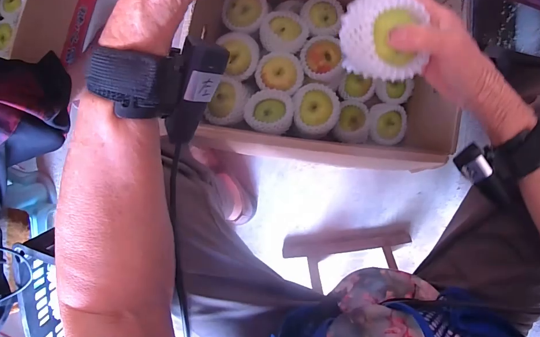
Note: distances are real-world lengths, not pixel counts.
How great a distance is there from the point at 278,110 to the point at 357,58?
0.998 ft

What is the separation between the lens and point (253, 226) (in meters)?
0.727

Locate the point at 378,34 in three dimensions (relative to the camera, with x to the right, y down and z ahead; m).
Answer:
(0.083, -0.106, 0.256)

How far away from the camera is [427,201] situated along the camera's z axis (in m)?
0.712

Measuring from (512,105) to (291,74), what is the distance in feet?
1.304

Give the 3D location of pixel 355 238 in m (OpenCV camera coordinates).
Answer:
(0.170, 0.146, 0.708)

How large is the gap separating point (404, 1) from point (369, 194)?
510mm

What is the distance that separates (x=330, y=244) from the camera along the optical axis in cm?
70.6

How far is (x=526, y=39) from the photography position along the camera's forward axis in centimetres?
46.6

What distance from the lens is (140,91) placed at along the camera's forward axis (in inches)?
6.86

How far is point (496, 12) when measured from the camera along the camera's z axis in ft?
1.854

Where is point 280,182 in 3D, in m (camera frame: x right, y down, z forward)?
(0.020, 0.029, 0.716)

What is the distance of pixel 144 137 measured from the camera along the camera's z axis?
200 millimetres

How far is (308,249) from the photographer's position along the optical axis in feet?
2.316

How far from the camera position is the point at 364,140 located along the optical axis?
0.653 m
